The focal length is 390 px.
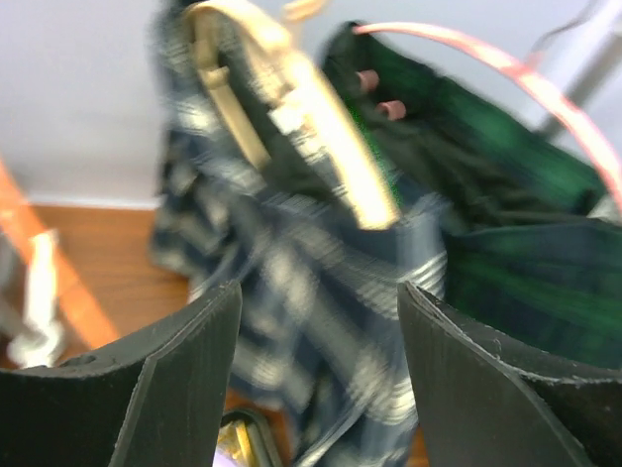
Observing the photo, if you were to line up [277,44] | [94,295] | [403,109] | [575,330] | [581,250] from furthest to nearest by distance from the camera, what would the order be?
[94,295]
[403,109]
[575,330]
[581,250]
[277,44]

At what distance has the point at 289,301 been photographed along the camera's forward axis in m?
0.318

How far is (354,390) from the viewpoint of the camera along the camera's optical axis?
0.841ft

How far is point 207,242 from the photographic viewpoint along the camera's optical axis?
0.535 m

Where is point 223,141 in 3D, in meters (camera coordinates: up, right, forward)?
(0.076, -0.072, 0.325)

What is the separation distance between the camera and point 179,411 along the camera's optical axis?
87mm

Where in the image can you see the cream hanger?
(339, 154)

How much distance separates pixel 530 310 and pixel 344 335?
0.645 ft

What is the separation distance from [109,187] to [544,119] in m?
0.669

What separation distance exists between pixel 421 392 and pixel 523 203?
1.007 ft

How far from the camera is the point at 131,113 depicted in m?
0.579

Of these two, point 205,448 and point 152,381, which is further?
point 205,448

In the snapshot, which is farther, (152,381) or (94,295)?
(94,295)

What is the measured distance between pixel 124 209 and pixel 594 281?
0.712 metres

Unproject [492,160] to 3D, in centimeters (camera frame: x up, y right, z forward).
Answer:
(7.3, 18.2, 38.5)

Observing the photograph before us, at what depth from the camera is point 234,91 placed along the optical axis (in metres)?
0.397

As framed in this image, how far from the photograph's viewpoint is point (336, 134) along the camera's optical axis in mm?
220

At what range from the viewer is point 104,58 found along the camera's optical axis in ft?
1.671
